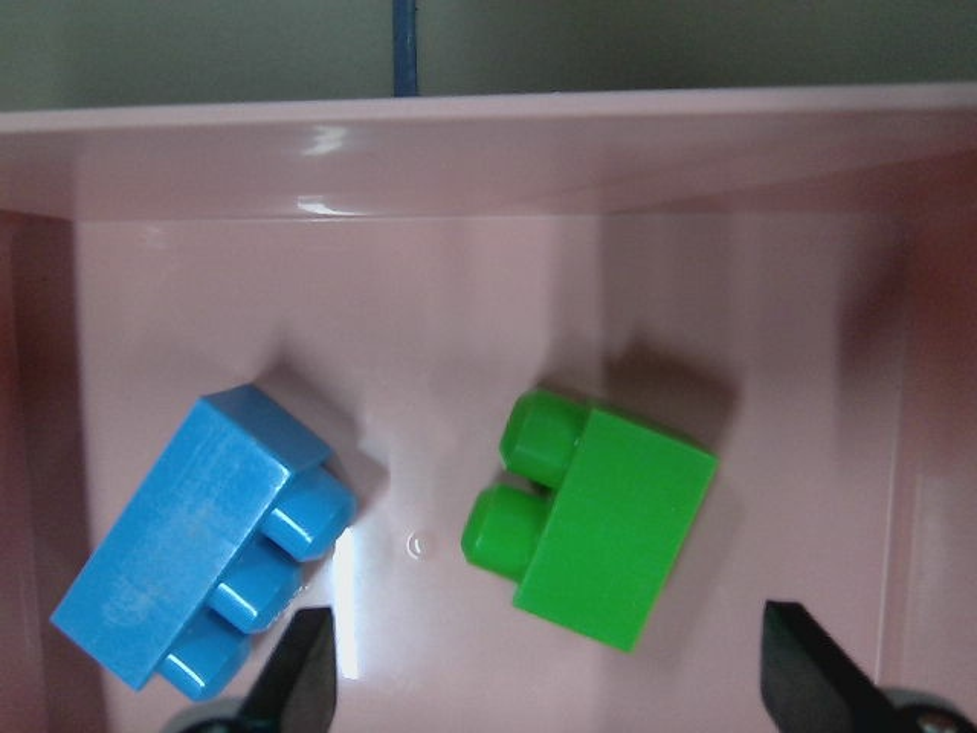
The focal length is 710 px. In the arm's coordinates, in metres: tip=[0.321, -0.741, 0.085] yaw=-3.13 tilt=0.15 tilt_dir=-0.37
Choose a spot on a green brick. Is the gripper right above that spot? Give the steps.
Green brick: pixel (603, 519)
Going straight down, the gripper lands at: (555, 565)
Error right in the image ~ 0.014 m
Error up in the image ~ 0.014 m
Image right, in the arm's axes = (cos(yaw), sin(yaw)) = (cos(-3.13), sin(-3.13)) = (-1.000, -0.012)
Image up, in the arm's axes = (-sin(yaw), cos(yaw)) = (0.012, -1.000)
Move = error right * image right + error up * image up = 0.014 * (-1.000, -0.012) + 0.014 * (0.012, -1.000) = (-0.014, -0.014) m
New position = tip + move = (0.321, -0.741) + (-0.014, -0.014) = (0.307, -0.755) m
Length of the move = sqrt((-0.014)**2 + (-0.014)**2) = 0.01980 m
Lined up (within 0.02 m)? 0.01980 < 0.02, so yes
